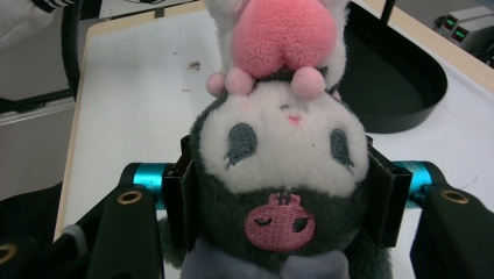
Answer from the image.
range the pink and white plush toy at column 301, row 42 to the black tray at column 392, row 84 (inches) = 12.7
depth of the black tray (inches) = 13.0
